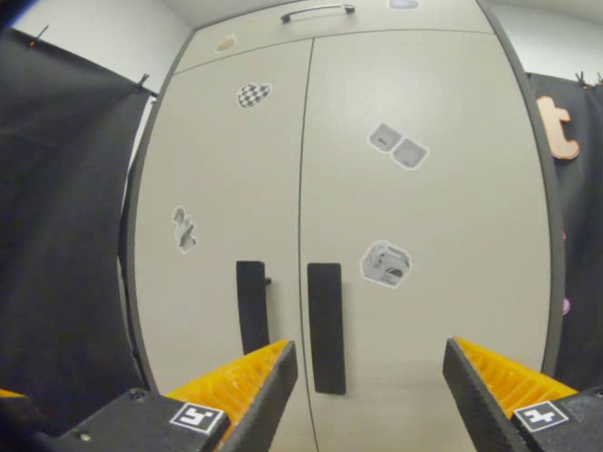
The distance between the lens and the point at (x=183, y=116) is 14.9 in.
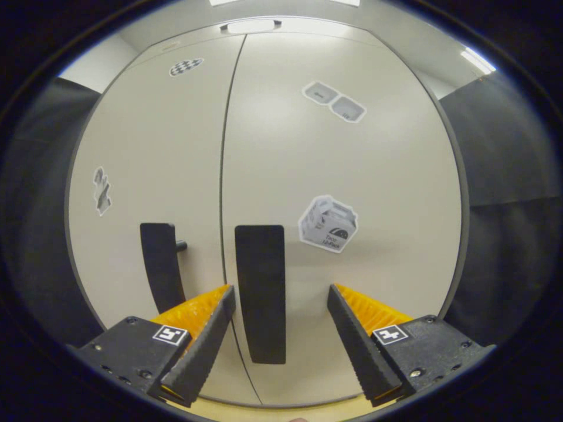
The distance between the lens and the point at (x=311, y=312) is 5.5 in.
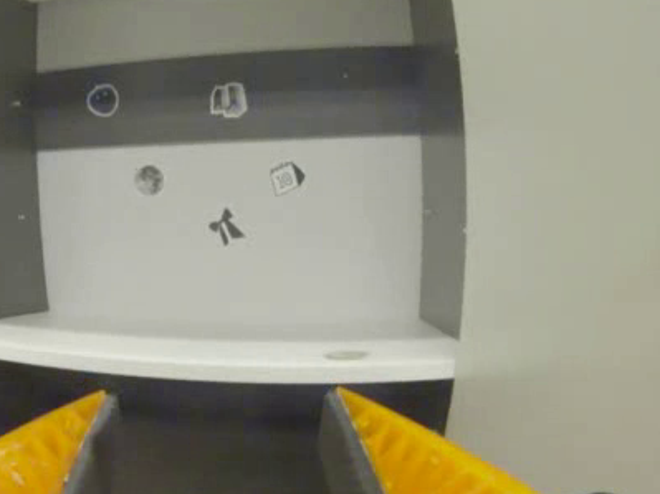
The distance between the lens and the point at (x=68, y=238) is 24.6 in.
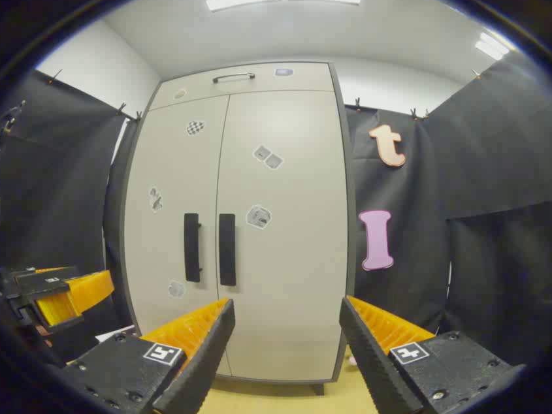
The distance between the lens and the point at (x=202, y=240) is 15.7 in.
